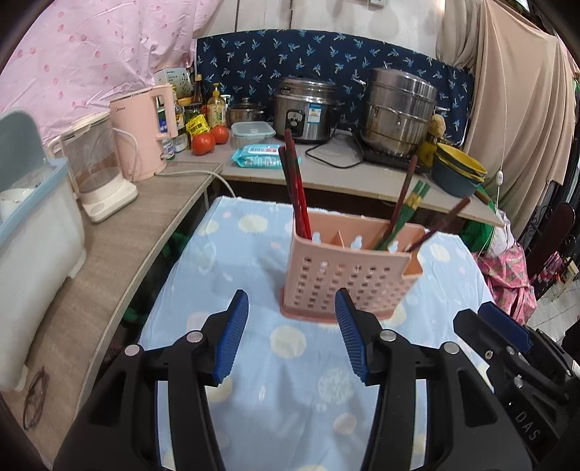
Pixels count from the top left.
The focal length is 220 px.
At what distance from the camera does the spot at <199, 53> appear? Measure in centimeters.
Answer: 78.7 centimeters.
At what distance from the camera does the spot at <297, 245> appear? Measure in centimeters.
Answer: 23.1 centimeters.
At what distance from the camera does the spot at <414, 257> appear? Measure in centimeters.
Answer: 28.9 centimeters.
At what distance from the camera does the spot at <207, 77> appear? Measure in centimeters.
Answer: 89.0 centimeters.
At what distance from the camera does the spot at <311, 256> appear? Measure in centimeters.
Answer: 23.5 centimeters.
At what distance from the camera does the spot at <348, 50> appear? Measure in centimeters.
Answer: 73.9 centimeters.
